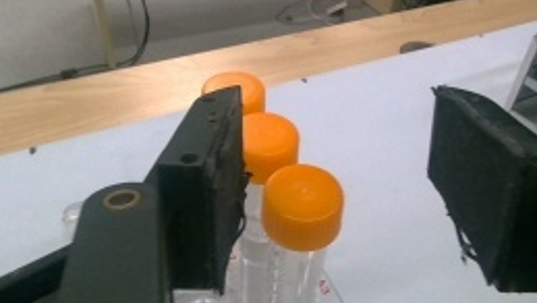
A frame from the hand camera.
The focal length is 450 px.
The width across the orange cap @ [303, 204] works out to 2 centimeters.
